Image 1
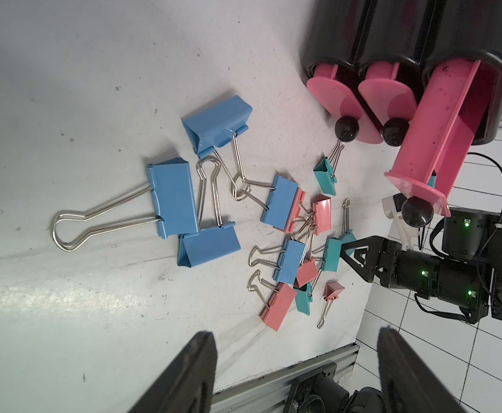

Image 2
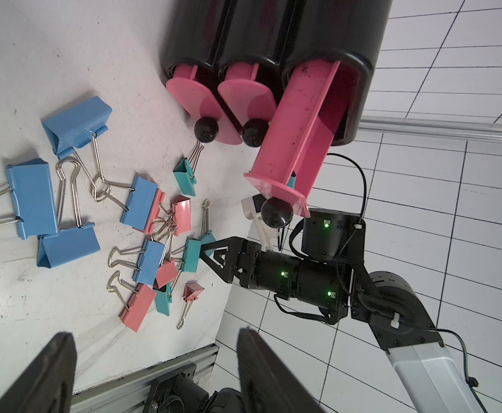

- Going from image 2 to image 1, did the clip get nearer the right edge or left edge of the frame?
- Right edge
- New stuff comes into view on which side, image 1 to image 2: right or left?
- Right
